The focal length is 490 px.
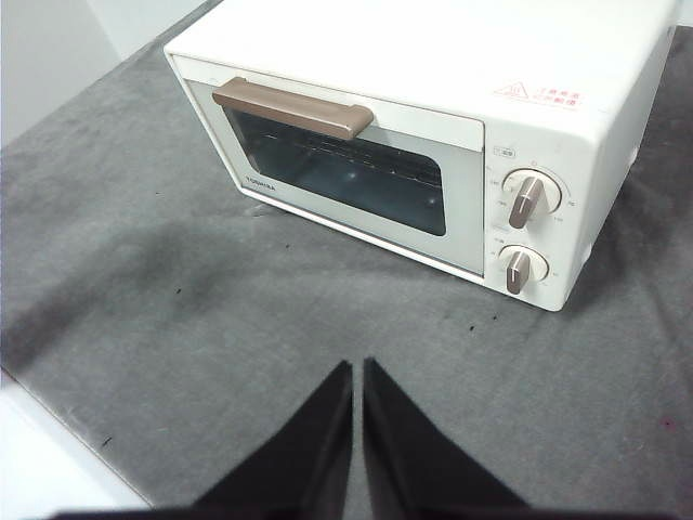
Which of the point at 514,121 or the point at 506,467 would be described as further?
the point at 506,467

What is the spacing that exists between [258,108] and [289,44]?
2.25 inches

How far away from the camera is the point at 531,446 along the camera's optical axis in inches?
14.17

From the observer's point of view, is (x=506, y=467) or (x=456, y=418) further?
(x=456, y=418)

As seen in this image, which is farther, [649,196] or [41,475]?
[649,196]

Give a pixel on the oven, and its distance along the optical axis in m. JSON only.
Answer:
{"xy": [433, 142], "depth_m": 0.327}

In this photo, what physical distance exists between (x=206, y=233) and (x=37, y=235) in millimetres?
236

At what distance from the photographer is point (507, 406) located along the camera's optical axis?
0.38 metres

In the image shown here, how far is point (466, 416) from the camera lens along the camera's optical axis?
0.38 m

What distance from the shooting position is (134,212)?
0.61 metres

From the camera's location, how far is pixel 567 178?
0.934 ft

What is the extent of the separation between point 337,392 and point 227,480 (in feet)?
0.11

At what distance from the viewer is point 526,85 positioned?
11.49 inches

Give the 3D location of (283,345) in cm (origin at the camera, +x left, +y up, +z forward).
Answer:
(6.7, -8.0, 45.3)

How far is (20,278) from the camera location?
1.886 feet

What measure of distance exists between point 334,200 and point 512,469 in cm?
27.4

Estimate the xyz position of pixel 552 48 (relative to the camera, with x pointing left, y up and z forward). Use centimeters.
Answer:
(-12.4, 13.2, 30.8)

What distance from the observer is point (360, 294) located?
47.2 centimetres
